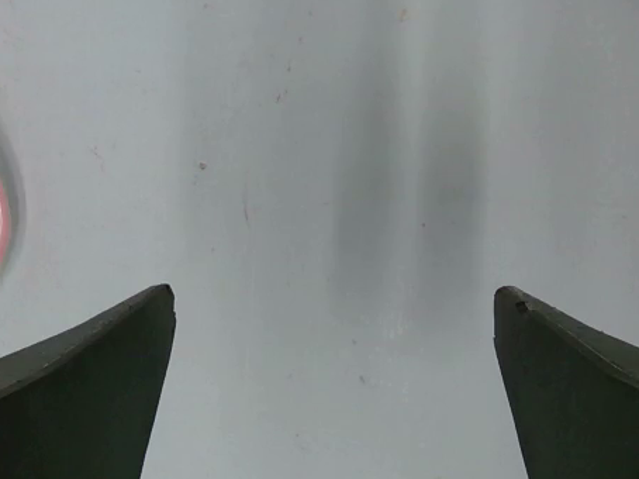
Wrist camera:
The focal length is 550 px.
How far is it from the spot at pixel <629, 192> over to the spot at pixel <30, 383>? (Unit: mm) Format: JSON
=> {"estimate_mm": 254}
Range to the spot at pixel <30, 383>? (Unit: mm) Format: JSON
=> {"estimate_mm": 84}
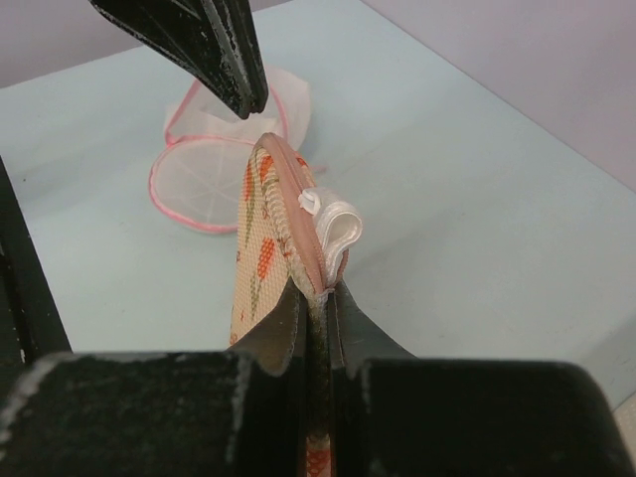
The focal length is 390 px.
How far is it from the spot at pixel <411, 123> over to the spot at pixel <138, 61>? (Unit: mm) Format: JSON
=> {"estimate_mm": 477}
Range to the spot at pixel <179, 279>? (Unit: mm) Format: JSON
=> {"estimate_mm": 437}
